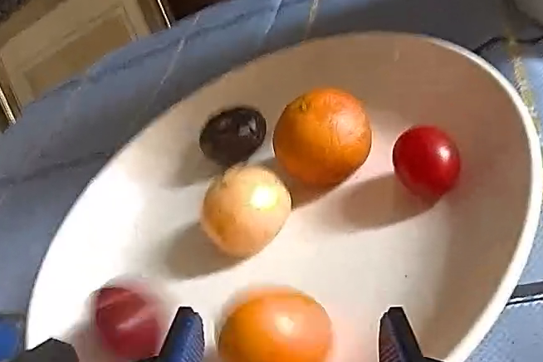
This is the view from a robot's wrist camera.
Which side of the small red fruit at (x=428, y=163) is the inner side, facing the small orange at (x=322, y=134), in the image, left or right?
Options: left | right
left
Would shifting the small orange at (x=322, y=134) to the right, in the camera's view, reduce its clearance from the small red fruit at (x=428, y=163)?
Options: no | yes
yes
